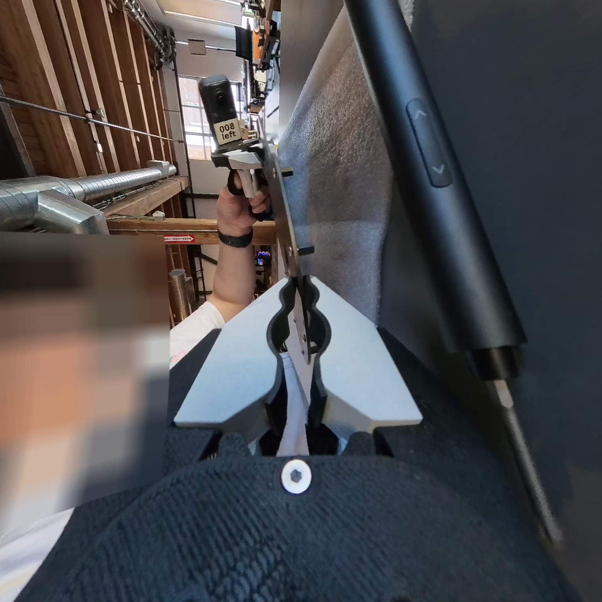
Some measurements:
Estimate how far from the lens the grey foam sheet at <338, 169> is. 15 cm.
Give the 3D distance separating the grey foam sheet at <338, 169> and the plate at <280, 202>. 4 cm.
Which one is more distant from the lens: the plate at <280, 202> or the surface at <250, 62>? The surface at <250, 62>.
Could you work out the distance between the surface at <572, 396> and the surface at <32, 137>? 483 cm.
